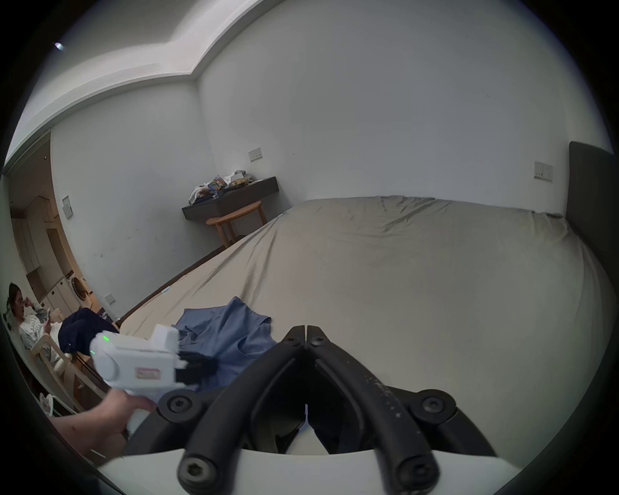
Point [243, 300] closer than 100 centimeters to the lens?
Yes
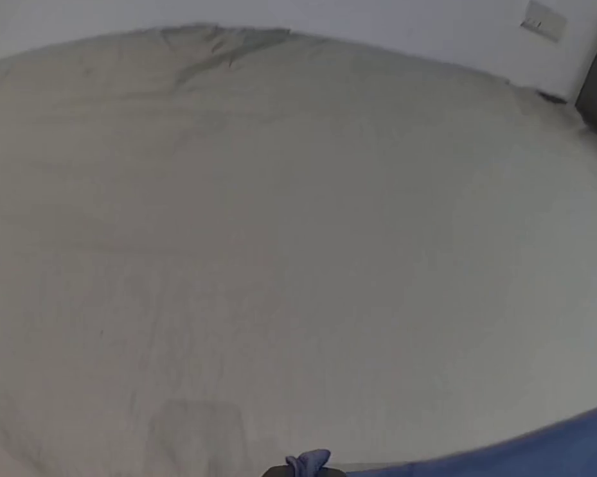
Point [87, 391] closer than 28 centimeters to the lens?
Yes
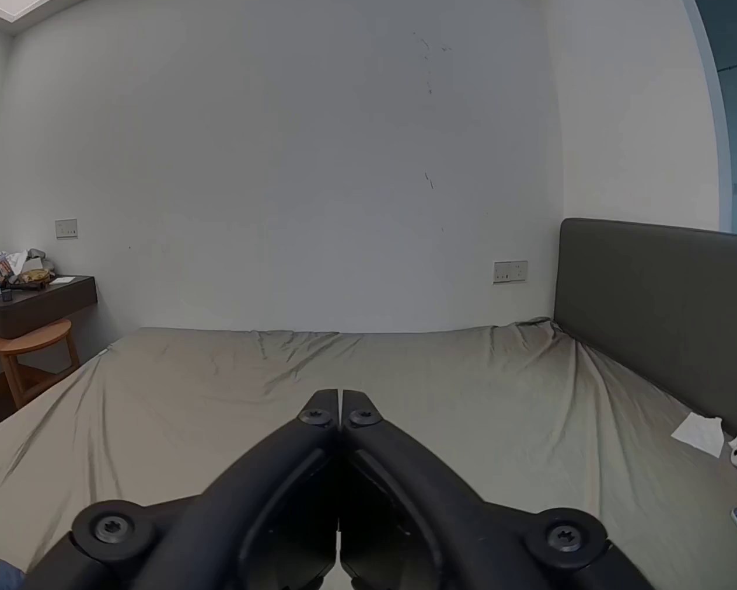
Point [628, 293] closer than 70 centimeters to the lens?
No
